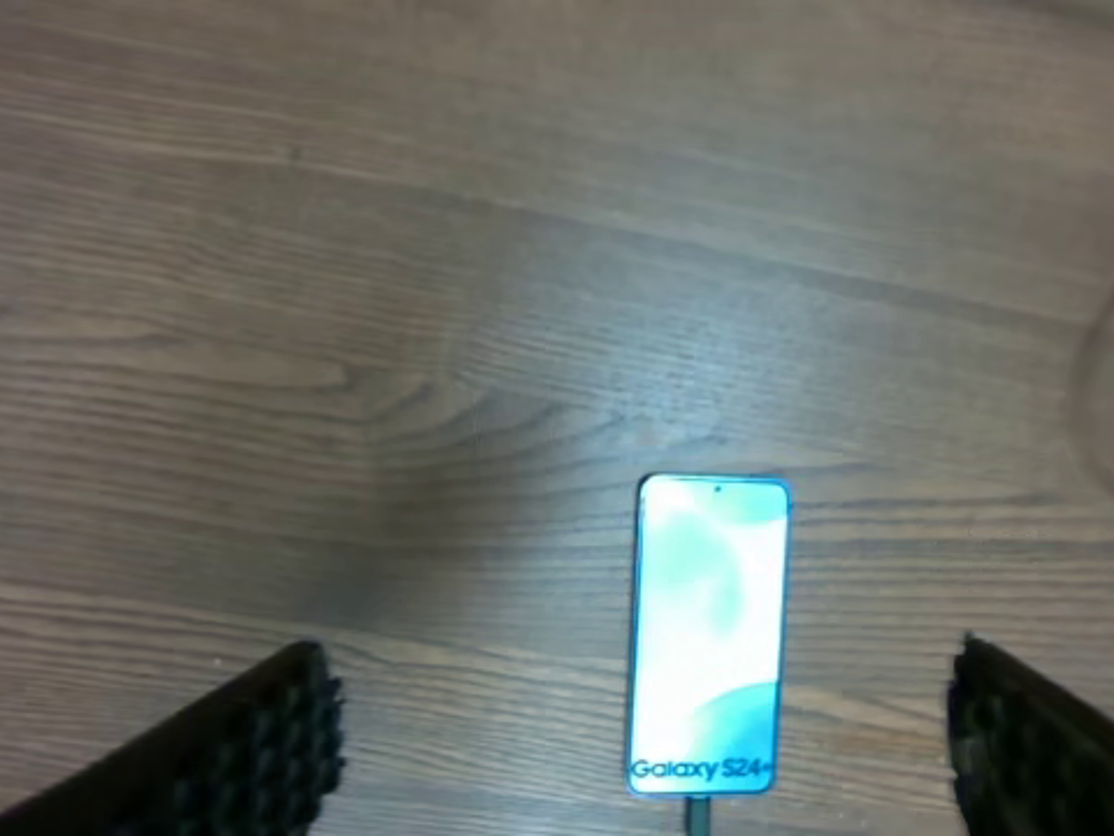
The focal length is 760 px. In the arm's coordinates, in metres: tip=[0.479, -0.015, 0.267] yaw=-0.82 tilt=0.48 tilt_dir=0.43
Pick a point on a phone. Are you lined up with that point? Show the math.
Phone: pixel (711, 616)
Going straight down, the gripper lands at: (529, 485)
Offset right in the image ≈ 0.089 m
Offset up in the image ≈ -0.063 m
Image right, in the arm's axes = (cos(yaw), sin(yaw)) = (cos(-0.82), sin(-0.82)) = (0.682, -0.731)
Image up, in the arm's axes = (-sin(yaw), cos(yaw)) = (0.731, 0.682)
Move = offset right × image right + offset up × image up = 0.089 × (0.682, -0.731) + (-0.063) × (0.731, 0.682) = (0.015, -0.108) m
Target = tip + move = (0.479, -0.015) + (0.015, -0.108) = (0.494, -0.123) m
Distance to move = √(0.015² + (-0.108)²) = 0.109 m
Lined up (within 0.02 m)? 0.109 ≥ 0.02, so no
